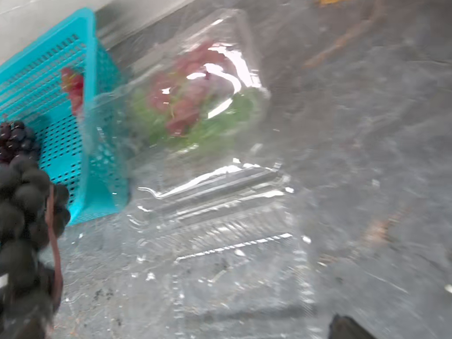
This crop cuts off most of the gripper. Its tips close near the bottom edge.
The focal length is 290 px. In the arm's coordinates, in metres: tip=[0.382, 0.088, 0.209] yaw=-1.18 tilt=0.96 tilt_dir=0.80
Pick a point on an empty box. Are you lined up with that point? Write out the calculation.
Empty box: at (240, 262)
Spot straight below the gripper: (305, 305)
Error right in the picture ~ -0.058 m
Error up in the picture ~ 0.036 m
Picture right, in the arm's axes = (cos(yaw), sin(yaw)) = (cos(-1.18), sin(-1.18)) = (0.381, -0.925)
Picture up, in the arm's axes = (-sin(yaw), cos(yaw)) = (0.925, 0.381)
Move = error right * picture right + error up * picture up = -0.058 * (0.381, -0.925) + 0.036 * (0.925, 0.381) = (0.011, 0.067) m
Target = tip + move = (0.382, 0.088) + (0.011, 0.067) = (0.393, 0.155) m
Distance to move = sqrt(0.011**2 + 0.067**2) = 0.068 m
Lined up (within 0.02 m)? 0.068 >= 0.02, so no
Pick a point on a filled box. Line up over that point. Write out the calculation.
Filled box: at (203, 93)
Spot straight below the gripper: (305, 305)
Error right in the picture ~ -0.060 m
Error up in the picture ~ 0.178 m
Picture right, in the arm's axes = (cos(yaw), sin(yaw)) = (cos(-1.18), sin(-1.18)) = (0.381, -0.925)
Picture up, in the arm's axes = (-sin(yaw), cos(yaw)) = (0.925, 0.381)
Move = error right * picture right + error up * picture up = -0.060 * (0.381, -0.925) + 0.178 * (0.925, 0.381) = (0.142, 0.123) m
Target = tip + move = (0.382, 0.088) + (0.142, 0.123) = (0.524, 0.211) m
Distance to move = sqrt(0.142**2 + 0.123**2) = 0.188 m
Lined up already (within 0.02 m)? 0.188 >= 0.02, so no
